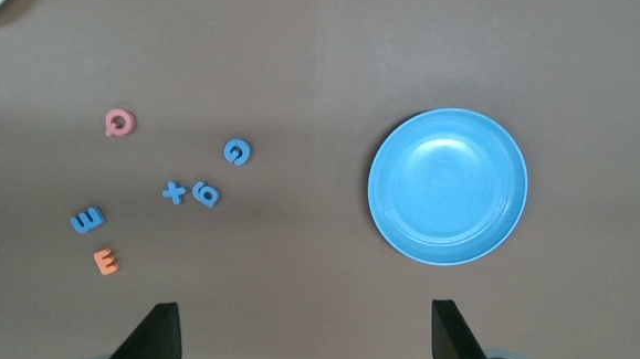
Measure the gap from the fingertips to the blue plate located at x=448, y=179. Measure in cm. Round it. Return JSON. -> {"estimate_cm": 41}
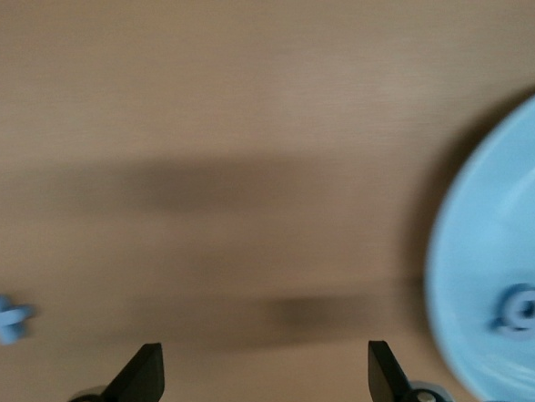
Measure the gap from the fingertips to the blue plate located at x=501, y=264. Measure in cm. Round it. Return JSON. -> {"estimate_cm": 14}
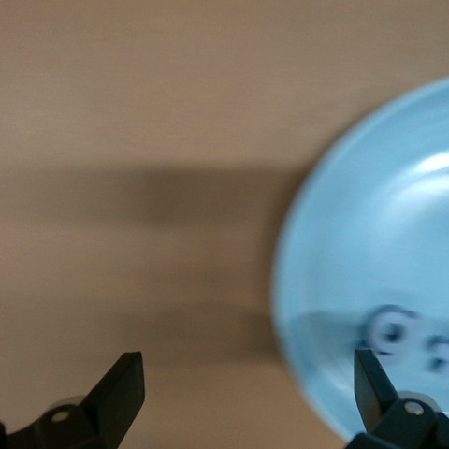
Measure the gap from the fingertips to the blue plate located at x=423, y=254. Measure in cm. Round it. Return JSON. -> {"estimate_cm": 10}
